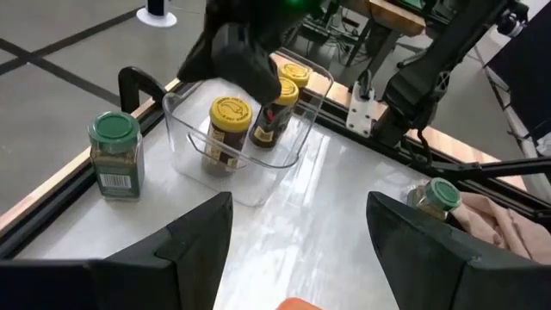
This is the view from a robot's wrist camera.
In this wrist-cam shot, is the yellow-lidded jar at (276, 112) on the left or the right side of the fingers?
Left.

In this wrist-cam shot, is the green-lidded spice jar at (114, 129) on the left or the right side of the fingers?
Left.

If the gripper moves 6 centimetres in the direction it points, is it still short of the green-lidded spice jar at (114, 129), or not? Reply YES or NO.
YES.

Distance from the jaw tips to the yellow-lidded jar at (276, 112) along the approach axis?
27.6 centimetres.

